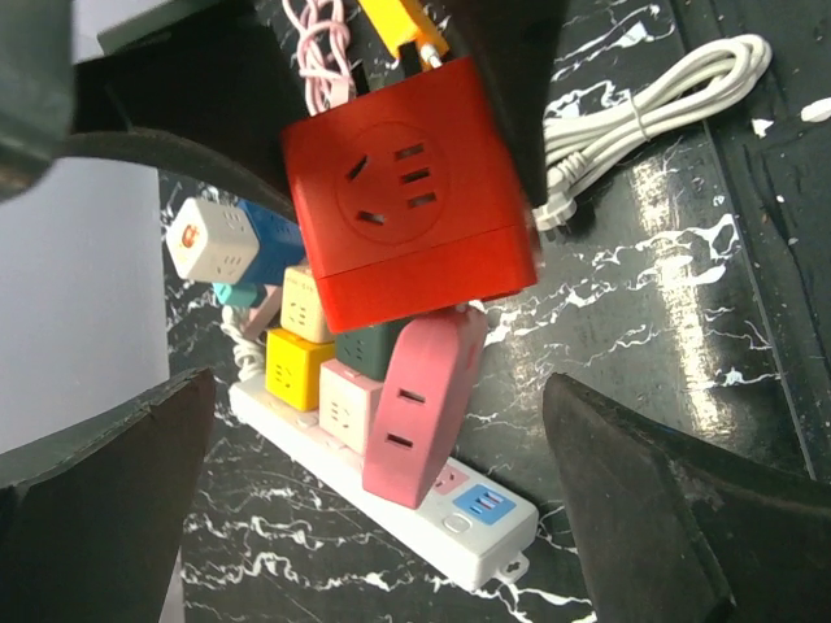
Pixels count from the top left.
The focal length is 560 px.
How far must the arm move sideways so the gripper is aligned with the slim pink bar located at (438, 347) in inches? right 0.6 in
Could you estimate how far the slim pink bar located at (438, 347) is from the camera in inches? roughly 5.7 in
